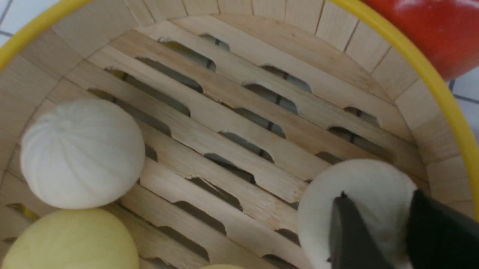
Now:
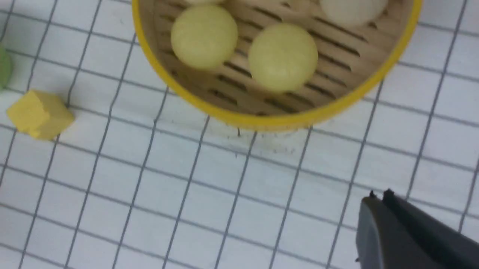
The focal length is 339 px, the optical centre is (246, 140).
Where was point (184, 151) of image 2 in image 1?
out of view
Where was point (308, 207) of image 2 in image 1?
out of view
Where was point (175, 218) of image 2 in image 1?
out of view
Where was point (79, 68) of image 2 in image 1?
out of view
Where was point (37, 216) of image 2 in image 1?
out of view
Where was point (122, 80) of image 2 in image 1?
out of view
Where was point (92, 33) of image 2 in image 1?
out of view
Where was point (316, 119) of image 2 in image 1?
out of view
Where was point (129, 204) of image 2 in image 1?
out of view
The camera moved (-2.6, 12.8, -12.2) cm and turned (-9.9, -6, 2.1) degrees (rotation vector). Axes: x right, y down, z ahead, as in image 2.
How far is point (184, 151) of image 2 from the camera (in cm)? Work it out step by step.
Same point in image 1: out of view, so can't triangulate
Depth ≈ 33.9 cm
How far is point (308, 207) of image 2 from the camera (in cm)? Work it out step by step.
Same point in image 1: out of view, so can't triangulate
Depth ≈ 31.1 cm
